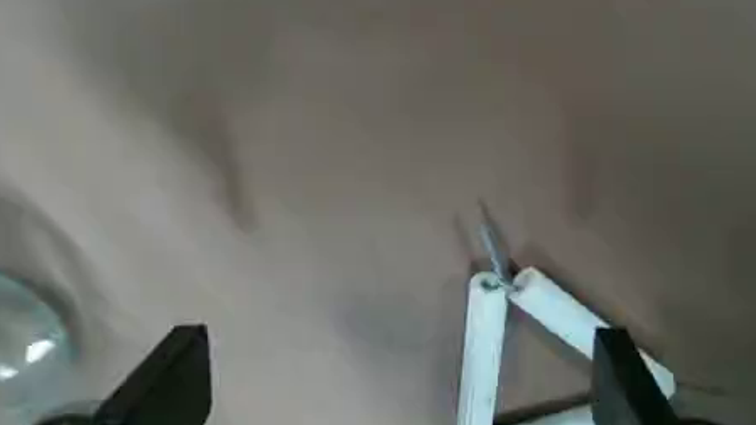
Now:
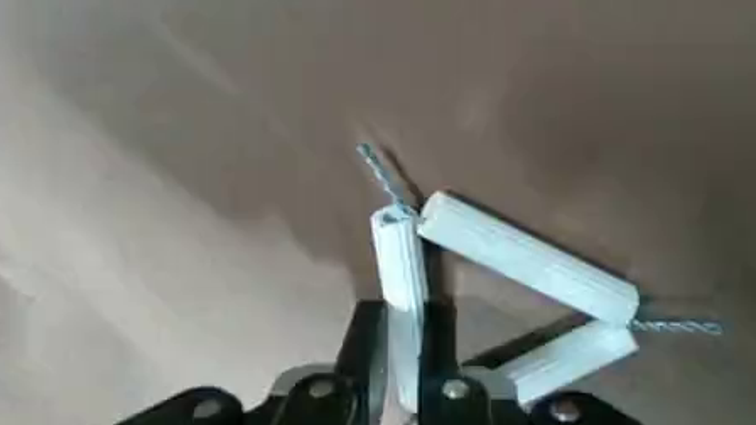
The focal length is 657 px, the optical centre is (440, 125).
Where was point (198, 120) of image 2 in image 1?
[281, 204]
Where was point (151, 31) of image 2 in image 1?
[252, 132]
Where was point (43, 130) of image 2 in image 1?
[153, 202]
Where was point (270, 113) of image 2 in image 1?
[342, 203]
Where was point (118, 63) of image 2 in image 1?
[223, 154]
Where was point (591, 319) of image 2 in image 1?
hidden
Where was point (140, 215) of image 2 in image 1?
[224, 275]
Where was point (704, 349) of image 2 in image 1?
out of view
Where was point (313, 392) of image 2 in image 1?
on the gripper
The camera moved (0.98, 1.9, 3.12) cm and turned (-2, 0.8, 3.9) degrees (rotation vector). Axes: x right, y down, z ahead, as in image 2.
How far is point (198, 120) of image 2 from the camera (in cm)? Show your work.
In image 1: (281, 204)
Lens distortion: small
Corrected for the turn = (281, 204) rotated by (2, -0.8, -3.9) degrees = (277, 192)
Disparity in x = 277 - 198 = 79 px
Pixels from centre = 277 - 440 = -163 px
Depth = (focal length * move right - pixels from centre * move ahead) / disparity = (657 * 0.98 - (-163) * 3.12) / 79 = (643.86 - (-508.56)) / 79 = 1152.42 / 79 = 14.6 cm
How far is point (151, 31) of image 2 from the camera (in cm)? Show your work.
In image 1: (252, 132)
Lens distortion: small
Corrected for the turn = (252, 132) rotated by (2, -0.8, -3.9) degrees = (242, 122)
Disparity in x = 242 - 151 = 91 px
Pixels from centre = 242 - 440 = -198 px
Depth = (focal length * move right - pixels from centre * move ahead) / disparity = (657 * 0.98 - (-198) * 3.12) / 91 = (643.86 - (-617.76)) / 91 = 1261.62 / 91 = 13.9 cm
